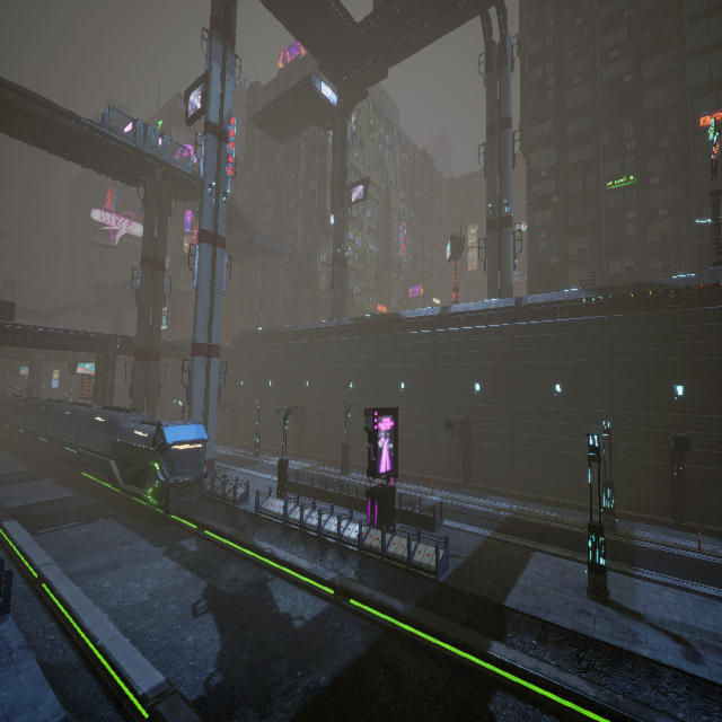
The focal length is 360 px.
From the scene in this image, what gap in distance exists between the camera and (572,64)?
35.7 meters

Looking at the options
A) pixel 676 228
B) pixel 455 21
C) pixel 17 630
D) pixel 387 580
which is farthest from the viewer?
pixel 455 21

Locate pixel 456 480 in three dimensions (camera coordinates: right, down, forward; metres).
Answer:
(7.43, 9.27, 28.12)

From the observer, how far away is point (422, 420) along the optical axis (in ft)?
98.9

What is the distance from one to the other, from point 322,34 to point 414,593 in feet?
152

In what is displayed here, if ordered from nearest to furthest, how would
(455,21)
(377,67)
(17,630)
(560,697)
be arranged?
1. (560,697)
2. (17,630)
3. (455,21)
4. (377,67)

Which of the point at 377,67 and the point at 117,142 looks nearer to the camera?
the point at 117,142

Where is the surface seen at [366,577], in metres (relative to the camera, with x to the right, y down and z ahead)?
(0.21, 8.78, 14.68)

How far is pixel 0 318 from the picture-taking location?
119 feet

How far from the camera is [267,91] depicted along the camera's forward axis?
6594 cm

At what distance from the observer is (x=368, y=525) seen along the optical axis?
16.8 meters

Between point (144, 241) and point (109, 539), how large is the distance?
27.5 m

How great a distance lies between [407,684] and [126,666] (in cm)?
749

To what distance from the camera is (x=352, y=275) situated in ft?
204

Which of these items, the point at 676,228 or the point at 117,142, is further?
the point at 117,142

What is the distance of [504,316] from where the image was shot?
27.2 metres

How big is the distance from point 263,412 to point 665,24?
53.2 metres

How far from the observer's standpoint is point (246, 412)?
44.5 meters

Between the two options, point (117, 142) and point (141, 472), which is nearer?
point (141, 472)

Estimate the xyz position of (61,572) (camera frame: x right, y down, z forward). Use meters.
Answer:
(-11.60, 8.19, 13.98)

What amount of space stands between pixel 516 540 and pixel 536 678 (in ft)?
26.2

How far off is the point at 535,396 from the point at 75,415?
37.2m

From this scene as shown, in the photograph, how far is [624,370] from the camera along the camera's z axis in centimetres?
2220
